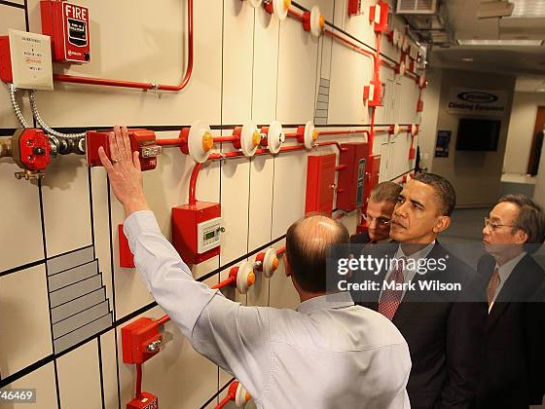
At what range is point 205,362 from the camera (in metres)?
1.82

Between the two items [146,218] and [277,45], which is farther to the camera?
[277,45]

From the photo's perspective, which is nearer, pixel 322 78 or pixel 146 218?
pixel 146 218

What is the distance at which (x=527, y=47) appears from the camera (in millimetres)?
6652

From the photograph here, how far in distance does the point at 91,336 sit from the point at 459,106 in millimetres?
9438

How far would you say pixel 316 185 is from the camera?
8.57 ft

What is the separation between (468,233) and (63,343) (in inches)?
295

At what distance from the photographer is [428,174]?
1.84m

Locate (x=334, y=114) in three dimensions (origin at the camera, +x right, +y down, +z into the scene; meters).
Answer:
(0.43, -0.62, 2.89)

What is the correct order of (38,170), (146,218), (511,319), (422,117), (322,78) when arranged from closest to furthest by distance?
(38,170) → (146,218) → (511,319) → (322,78) → (422,117)

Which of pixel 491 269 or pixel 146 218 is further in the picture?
pixel 491 269

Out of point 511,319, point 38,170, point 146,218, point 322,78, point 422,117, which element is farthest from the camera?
point 422,117

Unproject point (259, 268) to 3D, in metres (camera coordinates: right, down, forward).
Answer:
(-0.07, 0.33, 2.16)

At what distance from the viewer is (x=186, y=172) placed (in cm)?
154

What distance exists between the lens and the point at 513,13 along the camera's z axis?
4.68 m

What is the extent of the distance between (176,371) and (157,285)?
704 millimetres

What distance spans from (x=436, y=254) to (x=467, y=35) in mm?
5526

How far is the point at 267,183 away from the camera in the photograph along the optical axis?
2146 mm

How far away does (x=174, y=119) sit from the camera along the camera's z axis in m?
1.44

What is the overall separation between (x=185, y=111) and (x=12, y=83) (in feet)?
2.08

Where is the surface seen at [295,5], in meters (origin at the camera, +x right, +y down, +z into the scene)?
(0.12, -1.02, 2.13)

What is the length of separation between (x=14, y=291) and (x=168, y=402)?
33.6 inches

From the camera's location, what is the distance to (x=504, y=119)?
9.33m
